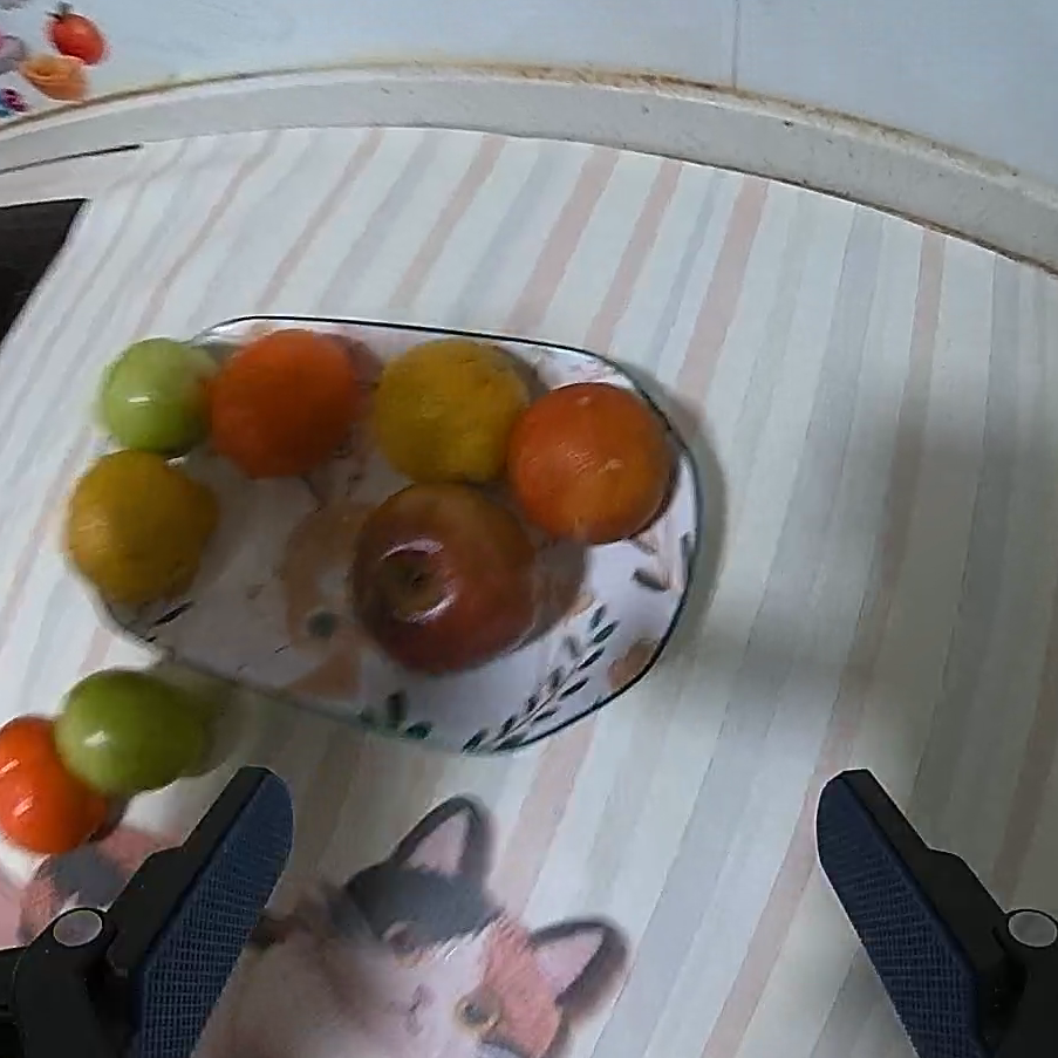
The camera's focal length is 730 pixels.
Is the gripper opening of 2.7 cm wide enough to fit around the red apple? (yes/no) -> no
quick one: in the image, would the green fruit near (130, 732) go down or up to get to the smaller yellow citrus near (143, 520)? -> up
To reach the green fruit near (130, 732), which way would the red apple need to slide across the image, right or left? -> left
